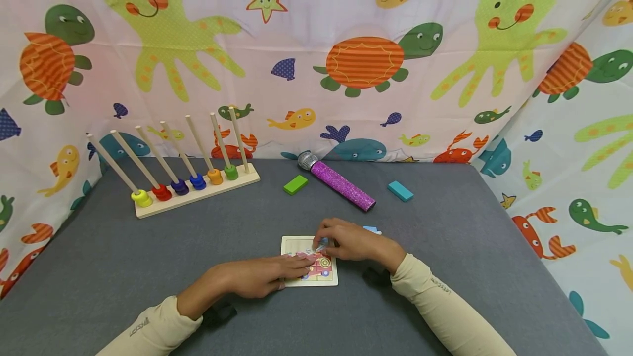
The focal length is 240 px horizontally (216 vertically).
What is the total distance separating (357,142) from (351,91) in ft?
0.52

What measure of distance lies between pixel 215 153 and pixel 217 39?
0.32 meters

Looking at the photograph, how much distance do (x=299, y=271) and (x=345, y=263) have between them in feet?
0.31

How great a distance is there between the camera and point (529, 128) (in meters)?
0.60

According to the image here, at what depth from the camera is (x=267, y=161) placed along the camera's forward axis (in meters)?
0.67

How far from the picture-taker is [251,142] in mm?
639

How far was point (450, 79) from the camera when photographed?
50.0 cm

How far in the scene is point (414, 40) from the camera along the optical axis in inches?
17.43

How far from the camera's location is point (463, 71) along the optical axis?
1.602 ft

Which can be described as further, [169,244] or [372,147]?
[372,147]

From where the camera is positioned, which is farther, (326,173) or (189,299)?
(326,173)

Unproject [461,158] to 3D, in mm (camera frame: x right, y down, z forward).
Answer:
(430, -63, 705)

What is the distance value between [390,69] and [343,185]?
0.29 meters

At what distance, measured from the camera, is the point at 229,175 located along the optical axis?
0.60m

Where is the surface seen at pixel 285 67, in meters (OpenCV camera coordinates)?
(-0.060, -0.246, 0.479)

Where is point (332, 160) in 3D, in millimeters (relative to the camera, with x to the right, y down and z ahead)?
(48, -56, 682)

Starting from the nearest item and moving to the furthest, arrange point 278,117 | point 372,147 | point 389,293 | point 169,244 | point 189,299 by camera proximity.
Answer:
point 189,299 < point 389,293 < point 169,244 < point 278,117 < point 372,147

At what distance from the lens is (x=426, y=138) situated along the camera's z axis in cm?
62.5

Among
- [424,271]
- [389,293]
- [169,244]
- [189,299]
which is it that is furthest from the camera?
[169,244]

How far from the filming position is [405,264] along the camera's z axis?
1.240 feet

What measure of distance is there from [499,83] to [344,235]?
500 mm

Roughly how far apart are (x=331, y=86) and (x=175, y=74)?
0.32 metres

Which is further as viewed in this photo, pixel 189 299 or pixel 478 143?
pixel 478 143
